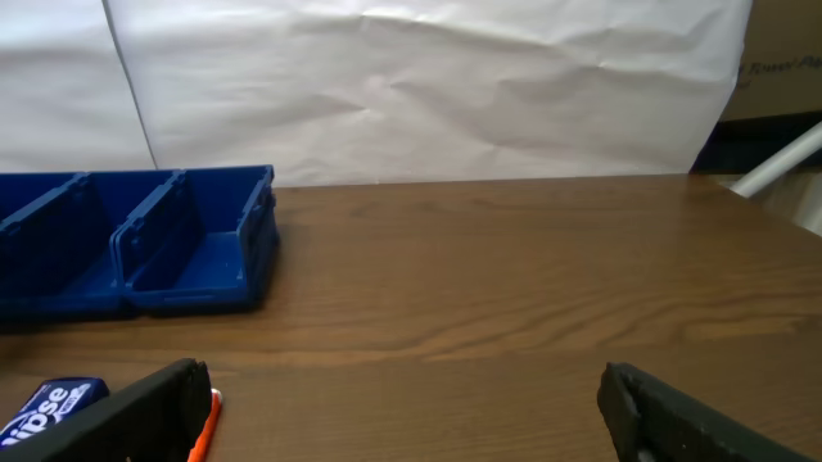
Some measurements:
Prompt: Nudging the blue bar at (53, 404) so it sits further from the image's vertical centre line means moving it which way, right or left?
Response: Left

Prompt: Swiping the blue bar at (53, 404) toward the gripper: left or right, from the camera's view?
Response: Right

